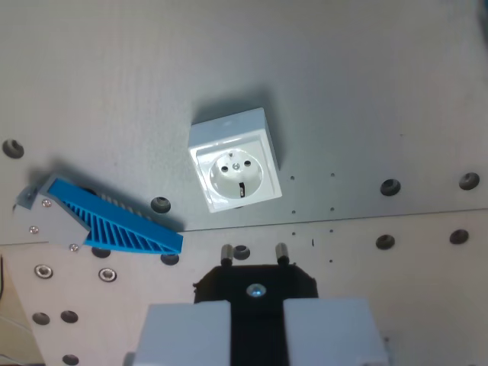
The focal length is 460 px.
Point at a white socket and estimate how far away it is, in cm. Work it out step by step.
Location: (231, 148)
Opposite edges: (223, 118), (245, 204)
Apparent size = √((245 - 223)² + (204 - 118)²) = 89 px
True size ≈ 7.3 cm
Depth = focal length · true size / apparent size = 460 · 7.3 / 89 = 37.7 cm
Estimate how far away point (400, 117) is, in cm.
38.8
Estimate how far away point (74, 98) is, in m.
0.38
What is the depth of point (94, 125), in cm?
38.9
